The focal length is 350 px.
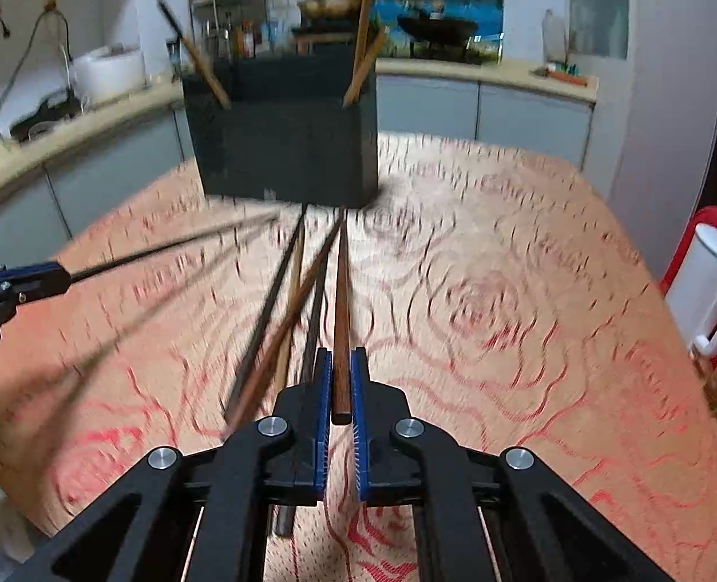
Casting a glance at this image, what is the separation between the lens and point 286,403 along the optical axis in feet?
0.28

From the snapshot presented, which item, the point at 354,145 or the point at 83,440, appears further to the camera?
the point at 354,145

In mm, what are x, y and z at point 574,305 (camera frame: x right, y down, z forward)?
(171, 13, 241)

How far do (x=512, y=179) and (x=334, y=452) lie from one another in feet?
1.36

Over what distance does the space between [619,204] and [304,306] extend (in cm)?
93.3

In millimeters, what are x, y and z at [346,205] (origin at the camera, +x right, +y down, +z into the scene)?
(-12, -87, 353)

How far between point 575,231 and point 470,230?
0.13m

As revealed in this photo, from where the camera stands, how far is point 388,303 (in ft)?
0.82

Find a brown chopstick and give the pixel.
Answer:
(341,299)

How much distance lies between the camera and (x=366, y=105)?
302mm

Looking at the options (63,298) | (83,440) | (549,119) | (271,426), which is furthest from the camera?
(549,119)

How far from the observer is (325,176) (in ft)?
1.10

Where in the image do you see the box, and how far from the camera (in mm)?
(287,145), 325 mm

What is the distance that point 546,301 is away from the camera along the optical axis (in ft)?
0.81

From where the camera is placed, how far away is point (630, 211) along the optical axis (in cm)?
74.1

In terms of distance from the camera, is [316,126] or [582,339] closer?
[582,339]

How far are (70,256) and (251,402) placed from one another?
32.3cm

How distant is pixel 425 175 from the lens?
43.1 centimetres

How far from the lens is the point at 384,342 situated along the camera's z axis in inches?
8.78
